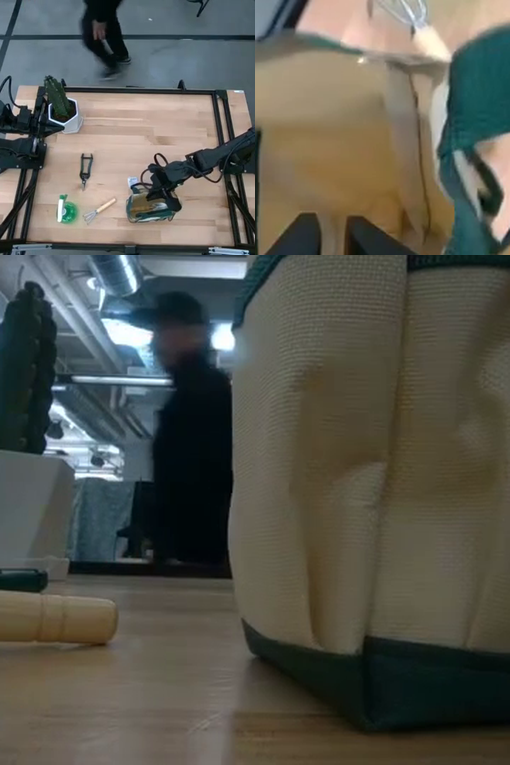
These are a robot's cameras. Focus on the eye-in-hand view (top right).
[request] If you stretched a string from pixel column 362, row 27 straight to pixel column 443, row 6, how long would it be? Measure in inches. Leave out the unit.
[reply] 2.4
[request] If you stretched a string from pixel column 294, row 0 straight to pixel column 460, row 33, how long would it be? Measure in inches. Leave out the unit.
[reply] 6.1
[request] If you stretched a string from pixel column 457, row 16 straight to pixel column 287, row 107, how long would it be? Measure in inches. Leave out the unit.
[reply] 8.6
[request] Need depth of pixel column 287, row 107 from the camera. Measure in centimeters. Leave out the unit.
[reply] 16.9
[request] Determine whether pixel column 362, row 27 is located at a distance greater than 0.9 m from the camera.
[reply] no
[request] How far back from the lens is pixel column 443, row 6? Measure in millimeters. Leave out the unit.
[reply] 366
